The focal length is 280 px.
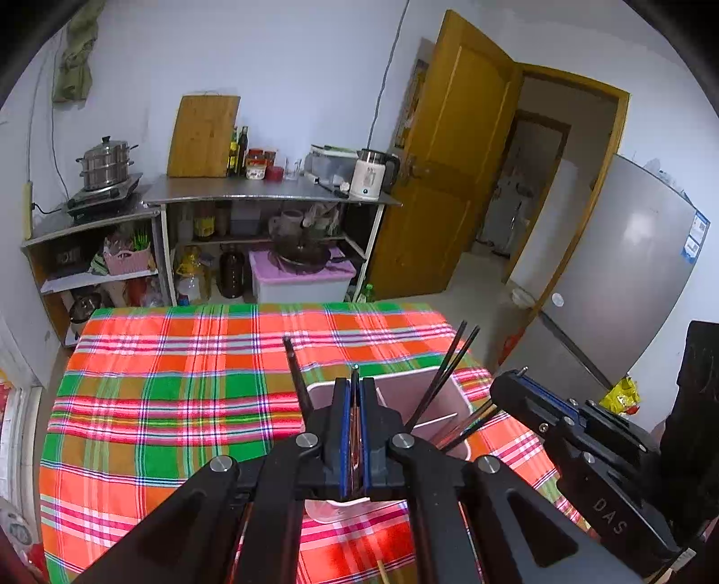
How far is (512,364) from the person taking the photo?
1.137 m

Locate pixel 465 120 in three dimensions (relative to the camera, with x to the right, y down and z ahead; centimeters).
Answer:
(63.9, -113.9, 123.8)

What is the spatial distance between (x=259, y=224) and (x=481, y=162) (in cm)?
147.1

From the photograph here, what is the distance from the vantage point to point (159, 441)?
0.243 m

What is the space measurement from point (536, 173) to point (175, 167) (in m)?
3.714

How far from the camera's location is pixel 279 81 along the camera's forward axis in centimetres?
101.7

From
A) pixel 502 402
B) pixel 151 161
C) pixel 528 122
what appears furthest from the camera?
pixel 528 122

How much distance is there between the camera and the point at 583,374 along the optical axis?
810 mm

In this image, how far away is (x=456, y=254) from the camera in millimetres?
2021

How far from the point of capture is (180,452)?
24.3 centimetres

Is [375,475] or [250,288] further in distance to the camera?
[250,288]

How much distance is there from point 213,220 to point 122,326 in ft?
3.476

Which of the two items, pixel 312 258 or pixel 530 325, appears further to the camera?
pixel 312 258

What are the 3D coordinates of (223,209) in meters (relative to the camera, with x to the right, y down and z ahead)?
(-0.695, -0.545, 1.247)

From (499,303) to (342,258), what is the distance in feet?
5.821

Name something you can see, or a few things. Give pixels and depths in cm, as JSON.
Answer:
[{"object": "pale pink holder", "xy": [449, 396], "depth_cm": 26.1}, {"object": "plaid-covered worktop", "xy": [180, 395], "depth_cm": 29.9}]

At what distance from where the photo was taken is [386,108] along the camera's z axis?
135.5 centimetres

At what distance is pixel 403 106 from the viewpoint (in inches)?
54.30
